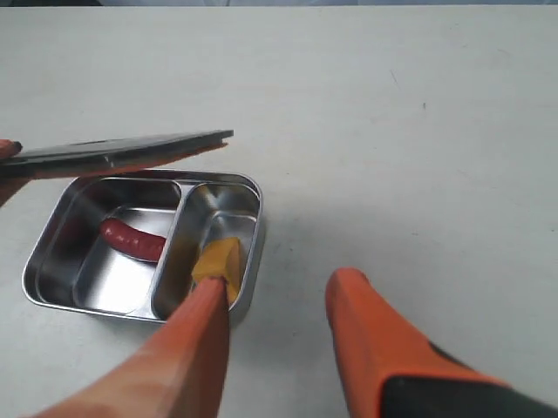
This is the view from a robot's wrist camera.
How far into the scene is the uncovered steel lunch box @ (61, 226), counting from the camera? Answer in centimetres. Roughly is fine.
Around 43 cm
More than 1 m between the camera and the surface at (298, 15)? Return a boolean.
False
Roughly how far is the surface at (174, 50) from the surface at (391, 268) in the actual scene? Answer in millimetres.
Around 462 mm
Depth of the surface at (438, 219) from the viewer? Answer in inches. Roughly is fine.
Around 17 in
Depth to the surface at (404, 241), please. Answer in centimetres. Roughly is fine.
Around 42 cm
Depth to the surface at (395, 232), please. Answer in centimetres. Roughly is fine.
Around 42 cm
